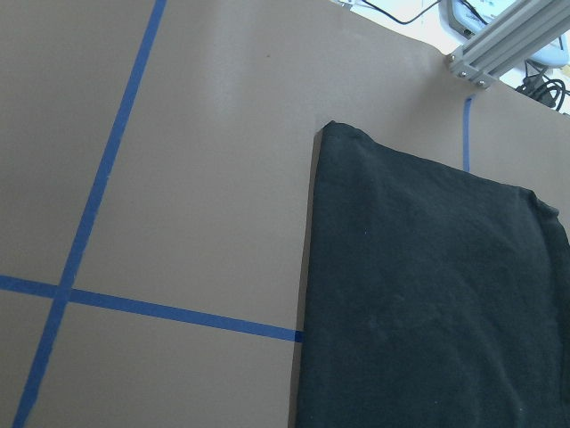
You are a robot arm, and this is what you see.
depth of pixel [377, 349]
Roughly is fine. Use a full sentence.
Looking through the camera, pixel [377, 349] is about 397mm away.
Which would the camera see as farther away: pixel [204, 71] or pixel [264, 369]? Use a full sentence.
Of pixel [204, 71] and pixel [264, 369], the more remote from the camera is pixel [204, 71].
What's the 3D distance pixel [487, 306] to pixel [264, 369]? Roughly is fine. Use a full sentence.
The segment joining pixel [487, 306] and pixel [264, 369] has a length of 272mm.
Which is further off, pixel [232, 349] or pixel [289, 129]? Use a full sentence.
Of pixel [232, 349] and pixel [289, 129], the camera is farther from pixel [289, 129].
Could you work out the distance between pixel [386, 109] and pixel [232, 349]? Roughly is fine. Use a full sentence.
The distance from pixel [386, 109] to pixel [232, 349] is 327mm.
